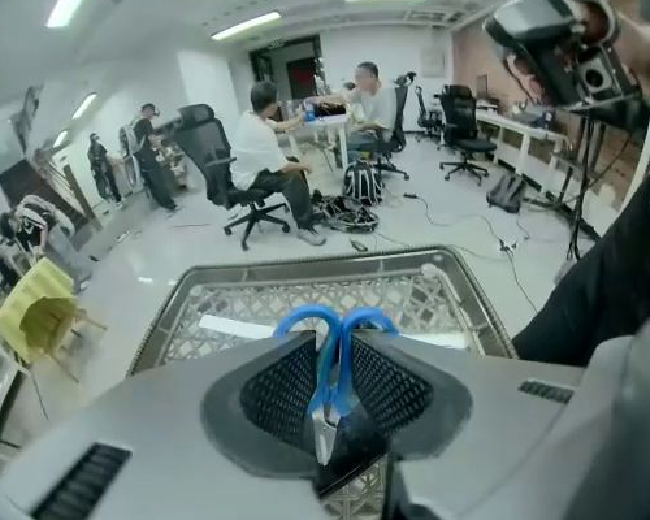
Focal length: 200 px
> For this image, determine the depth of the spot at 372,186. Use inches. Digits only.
63
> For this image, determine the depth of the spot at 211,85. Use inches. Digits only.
95
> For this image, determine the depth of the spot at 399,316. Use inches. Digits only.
12
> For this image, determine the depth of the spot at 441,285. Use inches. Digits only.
13
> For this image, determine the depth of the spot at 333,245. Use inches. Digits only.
57
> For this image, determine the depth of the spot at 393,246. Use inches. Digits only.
53
